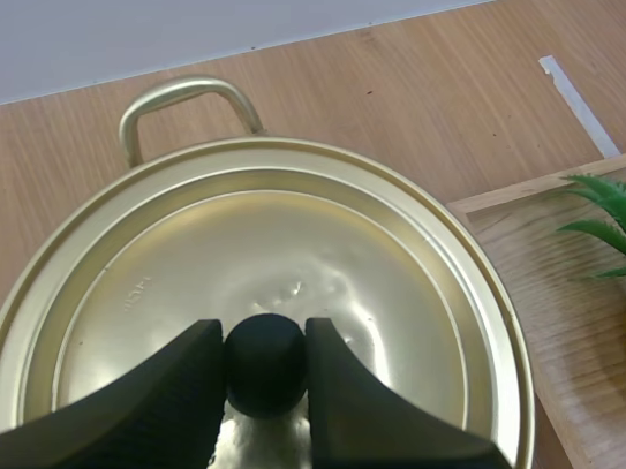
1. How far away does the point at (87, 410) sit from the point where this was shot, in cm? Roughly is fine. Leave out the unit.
7
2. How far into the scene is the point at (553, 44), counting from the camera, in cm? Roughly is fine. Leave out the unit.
31
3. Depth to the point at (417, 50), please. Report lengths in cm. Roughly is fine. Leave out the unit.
30
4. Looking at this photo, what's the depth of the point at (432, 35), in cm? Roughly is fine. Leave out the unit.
31
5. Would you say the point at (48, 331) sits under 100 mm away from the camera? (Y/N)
N
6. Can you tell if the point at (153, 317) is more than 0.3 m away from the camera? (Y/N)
N
